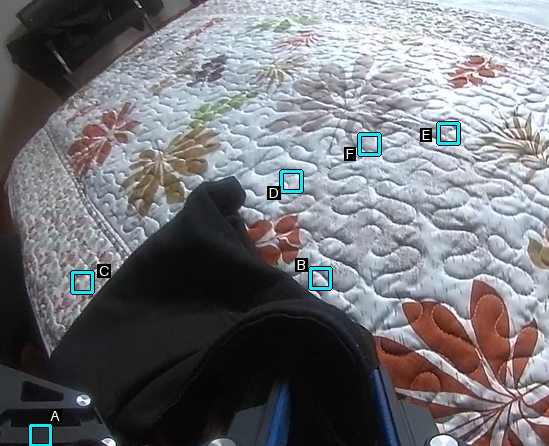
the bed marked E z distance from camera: 300 millimeters
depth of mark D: 333 millimeters
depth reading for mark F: 324 millimeters
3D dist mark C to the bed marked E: 414 millimeters
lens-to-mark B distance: 259 millimeters
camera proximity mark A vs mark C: mark A
